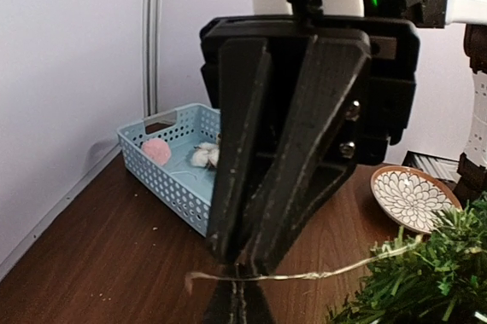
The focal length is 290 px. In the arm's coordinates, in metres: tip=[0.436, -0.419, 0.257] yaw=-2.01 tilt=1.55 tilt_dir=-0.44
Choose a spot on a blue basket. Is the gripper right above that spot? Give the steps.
Blue basket: at (183, 185)
Where the gripper would land: (238, 277)
Gap right in the image ≈ -0.065 m
Gap up in the image ≈ 0.248 m
Image right, in the arm's axes = (cos(yaw), sin(yaw)) = (cos(-2.01), sin(-2.01)) = (-0.425, -0.905)
Image up, in the arm's axes = (-sin(yaw), cos(yaw)) = (0.905, -0.425)
Move = gap right × image right + gap up × image up = -0.065 × (-0.425, -0.905) + 0.248 × (0.905, -0.425) = (0.252, -0.047) m
Target = tip + move = (0.436, -0.419) + (0.252, -0.047) = (0.688, -0.466) m
Length of the move = √(0.252² + (-0.047)²) = 0.256 m
Lined up (within 0.02 m)? 0.256 ≥ 0.02, so no
